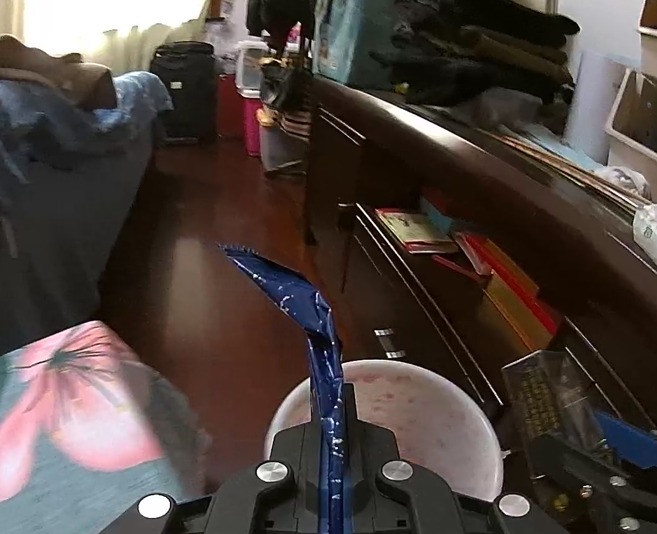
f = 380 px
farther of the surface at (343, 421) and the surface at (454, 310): The surface at (454, 310)
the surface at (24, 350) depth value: 0.239 metres
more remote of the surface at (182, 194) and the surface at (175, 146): The surface at (175, 146)
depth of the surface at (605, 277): 0.272 metres
